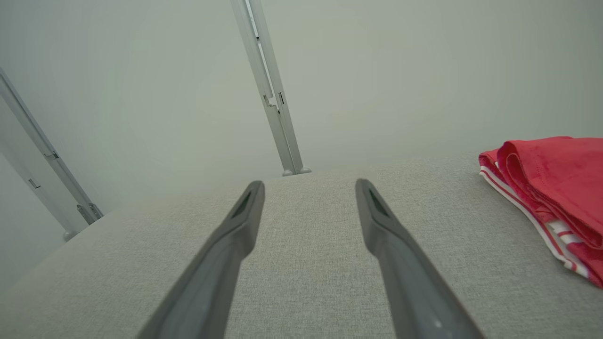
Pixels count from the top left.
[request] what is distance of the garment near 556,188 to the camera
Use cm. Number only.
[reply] 22.1
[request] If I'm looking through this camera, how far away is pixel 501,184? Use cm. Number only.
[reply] 28.7
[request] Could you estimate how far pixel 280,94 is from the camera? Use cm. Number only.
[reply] 71.0
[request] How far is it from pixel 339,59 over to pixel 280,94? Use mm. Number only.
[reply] 199
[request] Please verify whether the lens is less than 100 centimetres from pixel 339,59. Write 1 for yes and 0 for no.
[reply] 1
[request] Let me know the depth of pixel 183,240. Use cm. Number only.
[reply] 36.3
